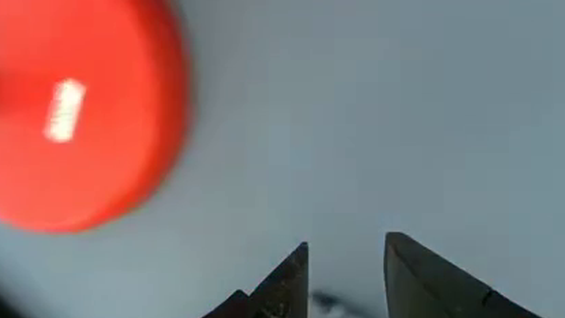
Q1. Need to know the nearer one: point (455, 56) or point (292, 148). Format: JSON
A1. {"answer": "point (455, 56)"}

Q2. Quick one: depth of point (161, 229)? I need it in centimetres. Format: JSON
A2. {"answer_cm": 22.5}

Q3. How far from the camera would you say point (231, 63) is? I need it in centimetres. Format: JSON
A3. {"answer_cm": 19.4}

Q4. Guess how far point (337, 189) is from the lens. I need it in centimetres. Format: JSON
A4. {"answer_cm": 19.3}

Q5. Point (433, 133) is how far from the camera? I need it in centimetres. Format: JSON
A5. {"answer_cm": 17.7}

